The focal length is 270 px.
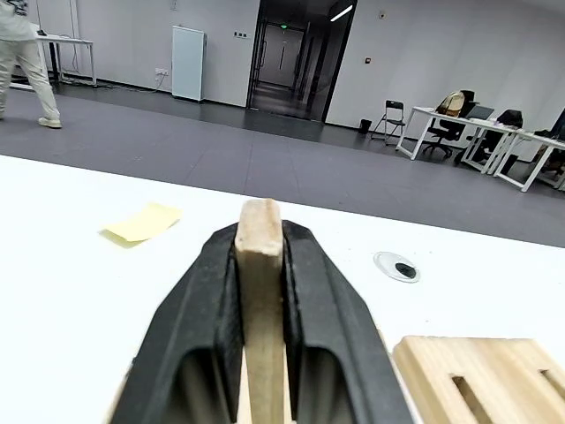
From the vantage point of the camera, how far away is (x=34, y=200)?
0.34 metres

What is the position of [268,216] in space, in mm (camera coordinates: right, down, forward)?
(-3, -1, 83)

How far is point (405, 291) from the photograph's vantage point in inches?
13.19

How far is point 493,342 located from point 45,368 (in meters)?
0.36

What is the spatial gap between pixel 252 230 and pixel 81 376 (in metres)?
0.19

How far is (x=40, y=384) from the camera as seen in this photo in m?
0.17

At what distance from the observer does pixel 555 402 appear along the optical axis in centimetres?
20.3

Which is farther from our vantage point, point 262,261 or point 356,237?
point 356,237

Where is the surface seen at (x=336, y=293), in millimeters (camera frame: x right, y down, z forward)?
(13, 17, 61)

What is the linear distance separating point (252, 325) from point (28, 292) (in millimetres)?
253

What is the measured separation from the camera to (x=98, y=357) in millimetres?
191

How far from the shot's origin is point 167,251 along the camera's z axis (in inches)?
12.16

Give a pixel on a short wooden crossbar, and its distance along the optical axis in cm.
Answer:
(261, 265), 6.8 cm

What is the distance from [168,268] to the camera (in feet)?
0.93

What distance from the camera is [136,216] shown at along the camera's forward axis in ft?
1.16

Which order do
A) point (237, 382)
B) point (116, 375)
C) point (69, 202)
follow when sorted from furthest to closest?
1. point (69, 202)
2. point (116, 375)
3. point (237, 382)

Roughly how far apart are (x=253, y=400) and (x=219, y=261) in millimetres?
57

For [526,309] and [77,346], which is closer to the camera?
[77,346]
